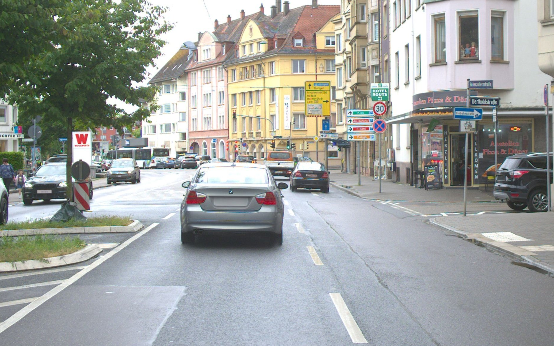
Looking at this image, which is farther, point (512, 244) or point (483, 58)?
point (483, 58)

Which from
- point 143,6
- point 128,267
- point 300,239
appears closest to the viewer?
point 128,267

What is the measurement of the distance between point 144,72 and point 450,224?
8081 mm

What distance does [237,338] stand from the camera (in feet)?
27.9

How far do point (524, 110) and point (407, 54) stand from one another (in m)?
18.1

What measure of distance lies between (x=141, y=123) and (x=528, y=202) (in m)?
13.0

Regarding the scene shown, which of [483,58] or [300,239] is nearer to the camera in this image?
[300,239]

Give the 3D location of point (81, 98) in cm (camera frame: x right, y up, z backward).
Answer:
(-388, 147, -2017)

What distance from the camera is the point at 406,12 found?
180ft

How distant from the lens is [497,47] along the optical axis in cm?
3914

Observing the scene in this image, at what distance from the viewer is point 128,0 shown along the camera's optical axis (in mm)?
20948

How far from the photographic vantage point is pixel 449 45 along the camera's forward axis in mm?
41723

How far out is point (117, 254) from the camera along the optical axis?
50.6 ft

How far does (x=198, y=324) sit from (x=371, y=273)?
477 centimetres

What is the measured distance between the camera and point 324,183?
45.0 m

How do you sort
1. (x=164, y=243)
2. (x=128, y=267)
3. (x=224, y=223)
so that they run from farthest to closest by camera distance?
(x=164, y=243), (x=224, y=223), (x=128, y=267)

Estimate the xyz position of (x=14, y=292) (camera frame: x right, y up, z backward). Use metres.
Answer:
(-2.94, -1.33, -11.42)

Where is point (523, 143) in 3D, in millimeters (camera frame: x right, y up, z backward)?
(9678, 1140, -40006)

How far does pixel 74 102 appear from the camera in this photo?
2084cm

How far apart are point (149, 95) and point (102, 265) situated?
740 centimetres

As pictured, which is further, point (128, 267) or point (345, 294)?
point (128, 267)

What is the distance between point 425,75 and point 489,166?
965cm

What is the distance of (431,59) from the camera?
153ft
